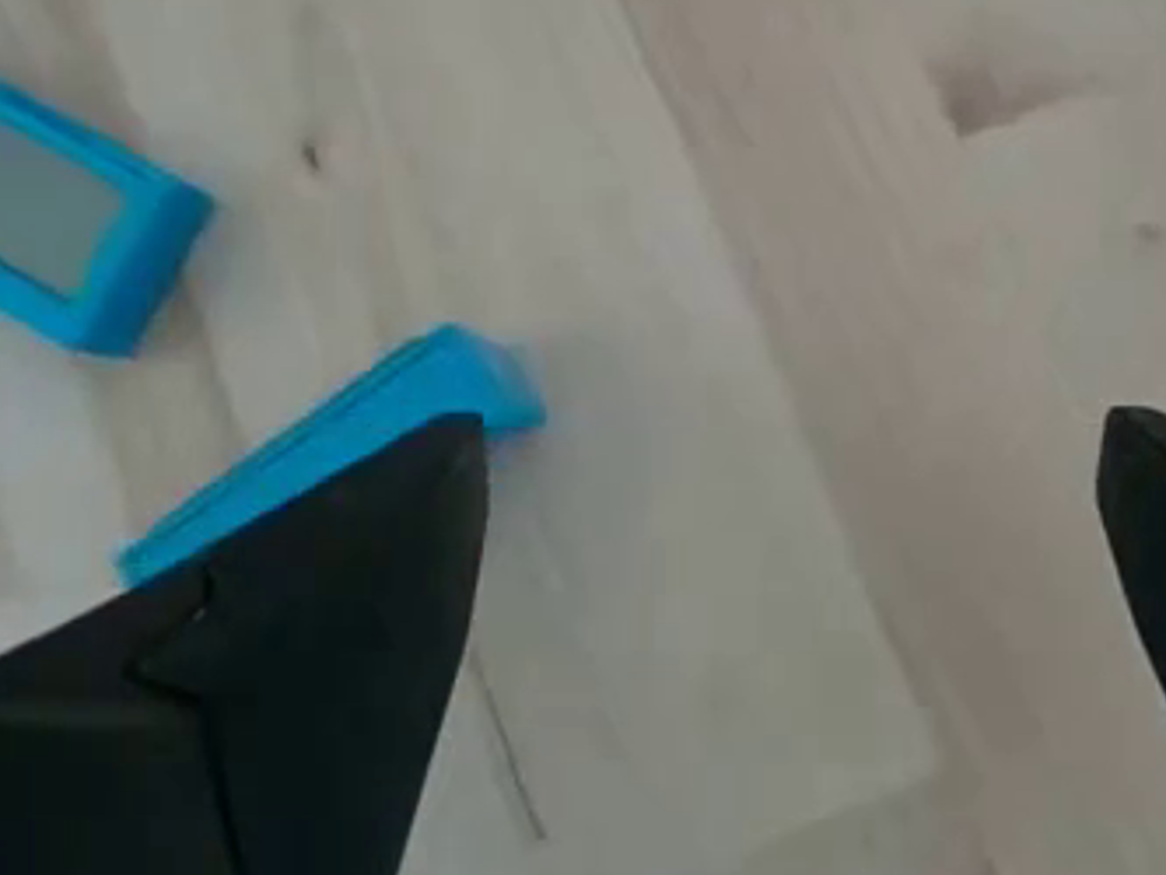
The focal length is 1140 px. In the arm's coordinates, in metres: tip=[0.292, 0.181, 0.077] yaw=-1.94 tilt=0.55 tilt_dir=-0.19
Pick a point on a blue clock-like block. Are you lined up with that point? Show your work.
Blue clock-like block: at (96, 313)
Where the gripper would land: (819, 468)
Error right in the image ≈ -0.124 m
Error up in the image ≈ 0.026 m
Image right, in the arm's axes = (cos(yaw), sin(yaw)) = (cos(-1.94), sin(-1.94)) = (-0.361, -0.933)
Image up, in the arm's axes = (-sin(yaw), cos(yaw)) = (0.933, -0.361)
Move = error right · image right + error up · image up = -0.124 · (-0.361, -0.933) + 0.026 · (0.933, -0.361) = (0.069, 0.106) m
New position = tip + move = (0.292, 0.181) + (0.069, 0.106) = (0.361, 0.287) m
Length of the move = √(0.069² + 0.106²) = 0.126 m
Lined up (within 0.02 m)? 0.126 ≥ 0.02, so no
